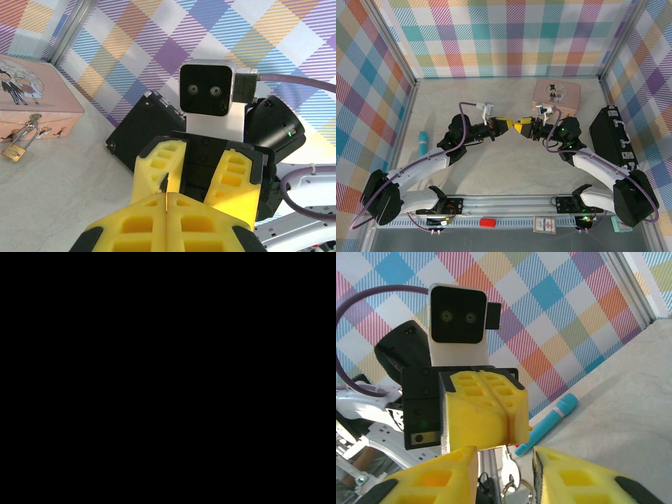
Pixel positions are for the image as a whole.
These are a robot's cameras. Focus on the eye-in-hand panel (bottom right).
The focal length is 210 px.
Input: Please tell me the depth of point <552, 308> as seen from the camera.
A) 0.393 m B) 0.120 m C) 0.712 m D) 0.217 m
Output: C
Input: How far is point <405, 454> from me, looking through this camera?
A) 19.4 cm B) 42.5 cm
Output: B
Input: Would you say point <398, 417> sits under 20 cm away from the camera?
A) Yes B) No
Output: B
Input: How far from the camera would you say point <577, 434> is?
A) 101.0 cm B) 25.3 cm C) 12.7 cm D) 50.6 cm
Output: D
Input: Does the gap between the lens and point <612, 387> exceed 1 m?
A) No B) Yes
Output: A
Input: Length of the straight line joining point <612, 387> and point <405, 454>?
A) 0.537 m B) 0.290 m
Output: A
